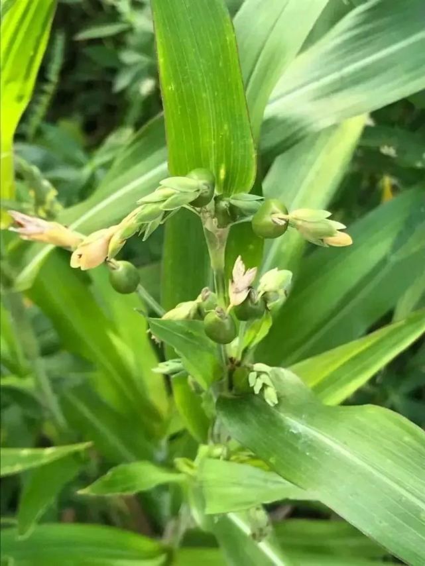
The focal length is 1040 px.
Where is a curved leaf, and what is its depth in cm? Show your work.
Location: (131, 479)
Endpoints: (79, 490), (182, 474)
Span in the image = √((182 - 79)² + (490 - 474)²) = 104 px
True span ≈ 2.9 cm
Distance = focal length · true span / span in the image = 1040 · 2.9 / 104 = 29.0 cm
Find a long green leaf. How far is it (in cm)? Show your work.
Location: (91, 335)
Endpoints: (44, 265), (154, 431)
Span in the image = √((154 - 44)² + (431 - 265)²) = 199 px
True span ≈ 6.7 cm
Distance = focal length · true span / span in the image = 1040 · 6.7 / 199 = 35.0 cm
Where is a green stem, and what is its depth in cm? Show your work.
Location: (218, 274)
Endpoints: (207, 218), (227, 386)
Span in the image = √((227 - 207)² + (386 - 218)²) = 169 px
True span ≈ 3.8 cm
Distance = focal length · true span / span in the image = 1040 · 3.8 / 169 = 23.4 cm
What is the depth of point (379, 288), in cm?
32.6
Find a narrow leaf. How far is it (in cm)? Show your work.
Location: (307, 183)
Endpoints: (264, 270), (353, 118)
Span in the image = √((353 - 264)² + (270 - 118)²) = 176 px
True span ≈ 5.3 cm
Distance = focal length · true span / span in the image = 1040 · 5.3 / 176 = 31.3 cm
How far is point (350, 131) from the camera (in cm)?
31.0
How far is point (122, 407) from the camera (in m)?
0.365
